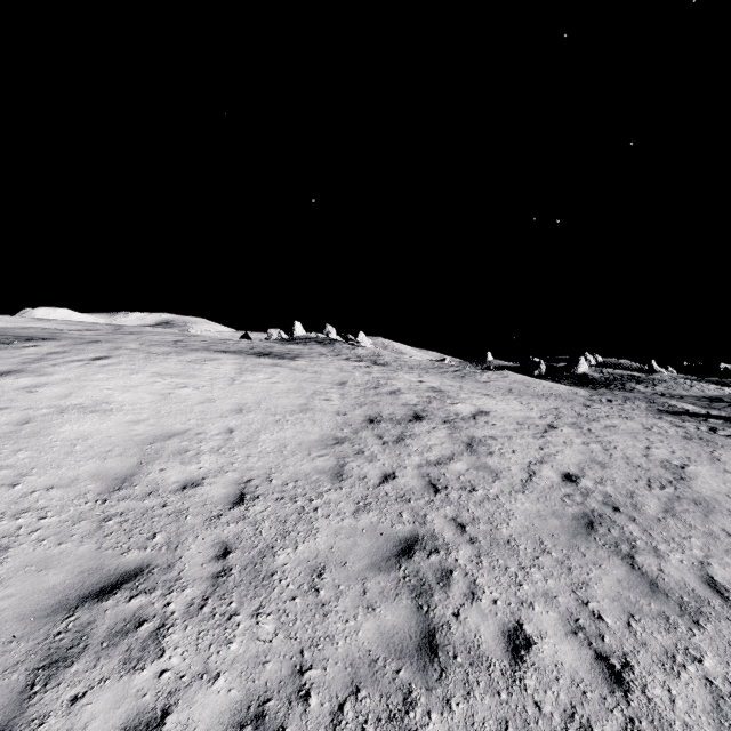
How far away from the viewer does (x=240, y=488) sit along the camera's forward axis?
7.05 meters

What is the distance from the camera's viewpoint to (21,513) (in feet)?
18.1

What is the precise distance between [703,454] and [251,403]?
15951 millimetres

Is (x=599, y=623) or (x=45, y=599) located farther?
(x=599, y=623)

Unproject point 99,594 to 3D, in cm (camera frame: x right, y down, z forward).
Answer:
(-322, 278, 444)

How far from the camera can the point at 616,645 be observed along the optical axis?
466 cm

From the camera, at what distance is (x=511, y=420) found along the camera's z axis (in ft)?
49.9

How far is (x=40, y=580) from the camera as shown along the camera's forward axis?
4504 millimetres

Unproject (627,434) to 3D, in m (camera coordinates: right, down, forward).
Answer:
(10.71, 2.82, 14.93)

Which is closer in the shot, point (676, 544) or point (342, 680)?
point (342, 680)

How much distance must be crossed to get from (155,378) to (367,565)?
922 centimetres

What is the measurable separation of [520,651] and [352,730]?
7.30ft

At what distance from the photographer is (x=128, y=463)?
7.19m

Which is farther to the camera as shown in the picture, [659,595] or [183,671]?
[659,595]

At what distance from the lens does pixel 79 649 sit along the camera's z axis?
3795 millimetres

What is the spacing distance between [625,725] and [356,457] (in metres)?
6.23

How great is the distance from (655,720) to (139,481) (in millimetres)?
7926

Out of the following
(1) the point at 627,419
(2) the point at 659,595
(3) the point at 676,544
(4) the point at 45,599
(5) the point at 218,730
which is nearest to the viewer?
(5) the point at 218,730

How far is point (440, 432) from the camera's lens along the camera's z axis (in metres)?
12.1

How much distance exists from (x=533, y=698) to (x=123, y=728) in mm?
3980

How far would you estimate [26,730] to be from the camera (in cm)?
311

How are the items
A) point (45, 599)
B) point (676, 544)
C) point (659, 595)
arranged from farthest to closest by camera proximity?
point (676, 544) > point (659, 595) > point (45, 599)

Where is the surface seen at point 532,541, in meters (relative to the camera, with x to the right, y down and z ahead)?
(3.04, 3.21, 6.64)
